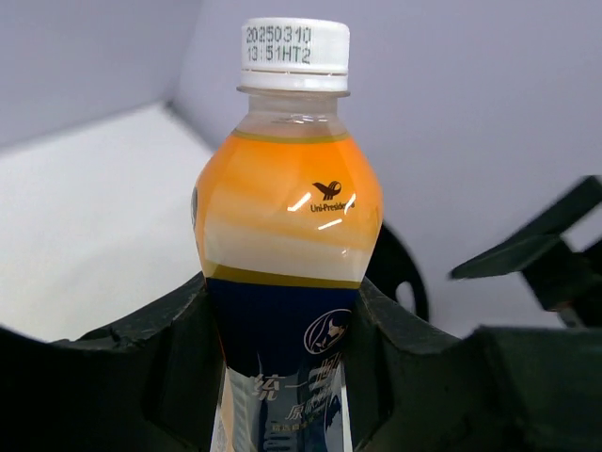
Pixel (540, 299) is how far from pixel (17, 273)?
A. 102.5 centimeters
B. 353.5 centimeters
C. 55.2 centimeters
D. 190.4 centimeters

C.

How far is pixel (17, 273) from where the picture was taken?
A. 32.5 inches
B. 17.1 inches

B.

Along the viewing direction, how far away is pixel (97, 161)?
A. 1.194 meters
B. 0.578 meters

B.

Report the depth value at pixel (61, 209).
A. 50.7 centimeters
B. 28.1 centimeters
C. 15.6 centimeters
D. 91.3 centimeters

A.

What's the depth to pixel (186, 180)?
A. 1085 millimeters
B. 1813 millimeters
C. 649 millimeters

C.

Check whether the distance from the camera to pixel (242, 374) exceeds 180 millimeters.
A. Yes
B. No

B.

